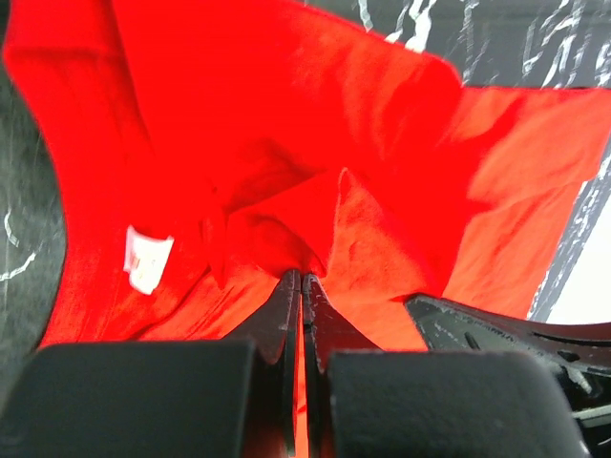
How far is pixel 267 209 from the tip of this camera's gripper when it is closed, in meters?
0.045

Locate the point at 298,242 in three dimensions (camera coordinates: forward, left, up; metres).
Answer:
(0.154, 0.004, -0.004)

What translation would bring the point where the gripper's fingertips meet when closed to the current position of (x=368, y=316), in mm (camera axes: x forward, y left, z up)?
(182, -56, -55)

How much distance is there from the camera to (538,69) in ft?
1.097

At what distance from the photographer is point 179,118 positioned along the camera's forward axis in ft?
0.527

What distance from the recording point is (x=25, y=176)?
149mm

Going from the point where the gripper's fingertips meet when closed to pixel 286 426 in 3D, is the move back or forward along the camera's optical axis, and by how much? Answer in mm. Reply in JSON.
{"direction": "back", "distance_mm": 82}

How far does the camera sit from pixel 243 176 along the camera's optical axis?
0.611 feet

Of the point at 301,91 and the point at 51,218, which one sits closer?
the point at 51,218

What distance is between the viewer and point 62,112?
0.145 m

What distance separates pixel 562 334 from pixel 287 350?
19.1cm

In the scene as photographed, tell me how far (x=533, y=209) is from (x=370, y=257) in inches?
13.14

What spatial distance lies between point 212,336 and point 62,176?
0.128 meters

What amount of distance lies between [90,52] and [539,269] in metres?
0.612

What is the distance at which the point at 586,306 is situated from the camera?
27.78 inches

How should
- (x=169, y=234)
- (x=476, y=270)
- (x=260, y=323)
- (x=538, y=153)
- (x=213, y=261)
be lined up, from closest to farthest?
(x=260, y=323) → (x=169, y=234) → (x=213, y=261) → (x=538, y=153) → (x=476, y=270)

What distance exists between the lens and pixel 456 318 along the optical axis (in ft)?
0.667

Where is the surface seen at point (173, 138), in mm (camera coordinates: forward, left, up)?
(164, 59, 41)

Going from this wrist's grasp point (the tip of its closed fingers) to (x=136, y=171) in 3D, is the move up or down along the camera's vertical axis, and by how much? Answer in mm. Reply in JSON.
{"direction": "up", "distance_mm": 47}

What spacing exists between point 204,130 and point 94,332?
117 millimetres

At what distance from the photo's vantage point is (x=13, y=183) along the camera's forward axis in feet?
0.484

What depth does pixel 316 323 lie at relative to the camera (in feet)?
0.297

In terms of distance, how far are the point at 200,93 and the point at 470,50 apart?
0.211 metres

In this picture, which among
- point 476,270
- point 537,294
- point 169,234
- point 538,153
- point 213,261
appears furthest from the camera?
point 537,294

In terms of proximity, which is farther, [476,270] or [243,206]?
[476,270]

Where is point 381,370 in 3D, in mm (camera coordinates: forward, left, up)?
(33, -7, -12)

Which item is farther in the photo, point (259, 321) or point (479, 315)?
point (479, 315)
